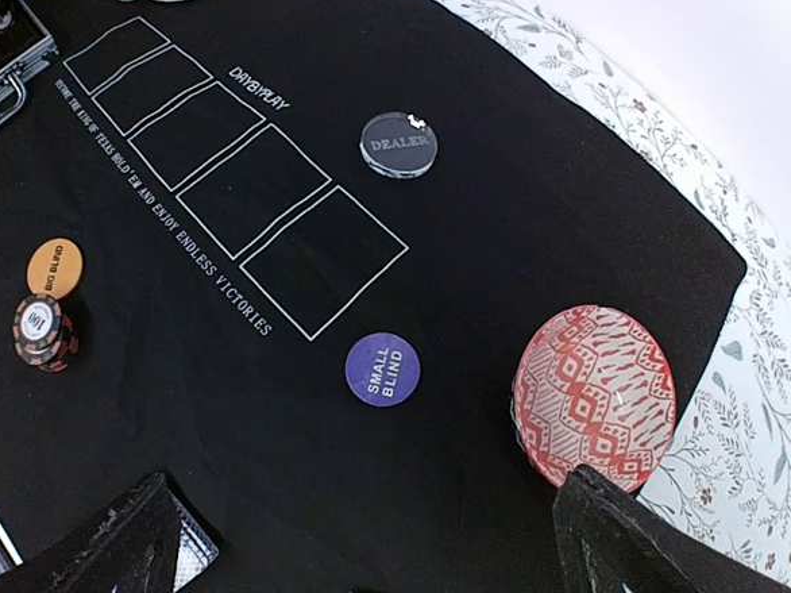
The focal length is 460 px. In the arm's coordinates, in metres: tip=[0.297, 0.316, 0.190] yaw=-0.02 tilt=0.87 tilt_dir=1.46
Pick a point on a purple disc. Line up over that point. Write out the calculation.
Purple disc: pixel (384, 369)
Going straight down, the gripper lands at: (336, 476)
Error right in the picture ≈ 0.031 m
Error up in the picture ≈ 0.067 m
Picture right, in the arm's axes = (cos(yaw), sin(yaw)) = (cos(-0.02), sin(-0.02)) = (1.000, -0.020)
Picture up, in the arm's axes = (-sin(yaw), cos(yaw)) = (0.020, 1.000)
Move = error right * picture right + error up * picture up = 0.031 * (1.000, -0.020) + 0.067 * (0.020, 1.000) = (0.032, 0.066) m
Goal = tip + move = (0.297, 0.316) + (0.032, 0.066) = (0.329, 0.382) m
Distance to move = sqrt(0.032^2 + 0.066^2) = 0.073 m
Lined up before moving (within 0.02 m)? 0.073 >= 0.02, so no
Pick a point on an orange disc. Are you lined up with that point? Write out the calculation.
Orange disc: pixel (53, 269)
Going straight down, the gripper lands at: (336, 476)
Error right in the picture ≈ -0.209 m
Error up in the picture ≈ 0.129 m
Picture right, in the arm's axes = (cos(yaw), sin(yaw)) = (cos(-0.02), sin(-0.02)) = (1.000, -0.020)
Picture up, in the arm's axes = (-sin(yaw), cos(yaw)) = (0.020, 1.000)
Move = error right * picture right + error up * picture up = -0.209 * (1.000, -0.020) + 0.129 * (0.020, 1.000) = (-0.206, 0.133) m
Goal = tip + move = (0.297, 0.316) + (-0.206, 0.133) = (0.091, 0.449) m
Distance to move = sqrt((-0.206)^2 + 0.133^2) = 0.245 m
Lined up (within 0.02 m)? 0.245 >= 0.02, so no
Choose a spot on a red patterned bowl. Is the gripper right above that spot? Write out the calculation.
Red patterned bowl: pixel (595, 389)
Going straight down, the gripper lands at: (336, 476)
Error right in the picture ≈ 0.176 m
Error up in the picture ≈ 0.044 m
Picture right, in the arm's axes = (cos(yaw), sin(yaw)) = (cos(-0.02), sin(-0.02)) = (1.000, -0.020)
Picture up, in the arm's axes = (-sin(yaw), cos(yaw)) = (0.020, 1.000)
Move = error right * picture right + error up * picture up = 0.176 * (1.000, -0.020) + 0.044 * (0.020, 1.000) = (0.177, 0.040) m
Goal = tip + move = (0.297, 0.316) + (0.177, 0.040) = (0.474, 0.356) m
Distance to move = sqrt(0.177^2 + 0.040^2) = 0.181 m
Lined up (within 0.02 m)? 0.181 >= 0.02, so no
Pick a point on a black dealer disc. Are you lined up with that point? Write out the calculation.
Black dealer disc: pixel (398, 145)
Going straight down, the gripper lands at: (336, 476)
Error right in the picture ≈ 0.048 m
Error up in the picture ≈ 0.238 m
Picture right, in the arm's axes = (cos(yaw), sin(yaw)) = (cos(-0.02), sin(-0.02)) = (1.000, -0.020)
Picture up, in the arm's axes = (-sin(yaw), cos(yaw)) = (0.020, 1.000)
Move = error right * picture right + error up * picture up = 0.048 * (1.000, -0.020) + 0.238 * (0.020, 1.000) = (0.053, 0.237) m
Goal = tip + move = (0.297, 0.316) + (0.053, 0.237) = (0.350, 0.553) m
Distance to move = sqrt(0.053^2 + 0.237^2) = 0.243 m
Lined up (within 0.02 m)? 0.243 >= 0.02, so no
